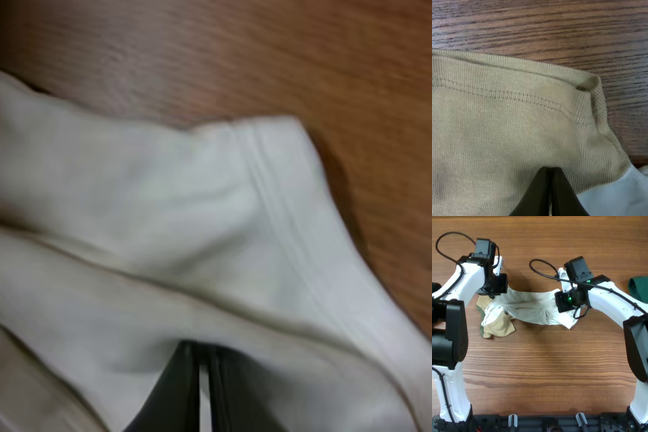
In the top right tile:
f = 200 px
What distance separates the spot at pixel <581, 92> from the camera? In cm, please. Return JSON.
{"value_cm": 8.8}

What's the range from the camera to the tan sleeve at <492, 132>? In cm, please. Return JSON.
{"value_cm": 9.1}

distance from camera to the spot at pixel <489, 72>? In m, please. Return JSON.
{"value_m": 0.085}

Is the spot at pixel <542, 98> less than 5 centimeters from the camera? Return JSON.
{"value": false}

